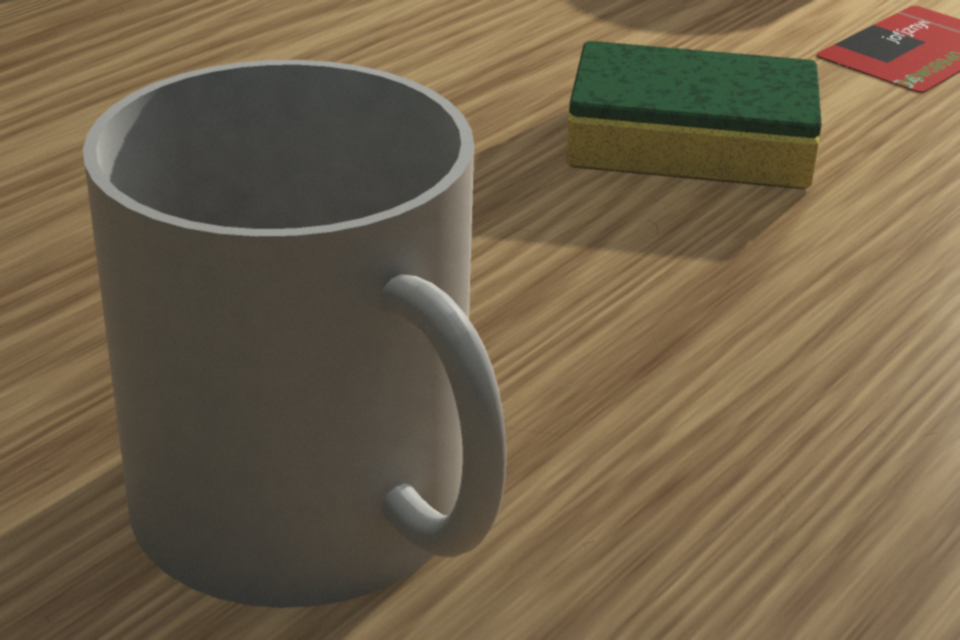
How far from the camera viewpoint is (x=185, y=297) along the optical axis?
34.1 cm

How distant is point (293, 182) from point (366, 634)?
124mm

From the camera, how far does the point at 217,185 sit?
1.361 feet

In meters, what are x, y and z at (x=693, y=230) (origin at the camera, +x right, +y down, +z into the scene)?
(0.076, -0.032, 0.553)

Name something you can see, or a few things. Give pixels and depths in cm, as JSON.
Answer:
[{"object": "card", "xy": [903, 49], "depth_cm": 69.2}]

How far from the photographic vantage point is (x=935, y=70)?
0.674 meters

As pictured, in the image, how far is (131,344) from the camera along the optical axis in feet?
1.185

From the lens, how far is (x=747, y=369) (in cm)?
48.1

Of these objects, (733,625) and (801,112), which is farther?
(801,112)

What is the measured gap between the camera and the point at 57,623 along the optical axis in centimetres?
38.1

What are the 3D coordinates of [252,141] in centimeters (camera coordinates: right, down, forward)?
(-6.1, -4.8, 41.3)

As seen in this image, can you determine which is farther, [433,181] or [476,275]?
[476,275]

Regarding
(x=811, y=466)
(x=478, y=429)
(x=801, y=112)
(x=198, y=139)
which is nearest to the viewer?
(x=478, y=429)

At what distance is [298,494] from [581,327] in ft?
0.510

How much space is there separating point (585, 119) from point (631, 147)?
20mm

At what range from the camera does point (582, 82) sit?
58.9cm

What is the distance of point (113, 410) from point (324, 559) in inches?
4.17

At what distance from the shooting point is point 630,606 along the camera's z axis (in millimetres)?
392
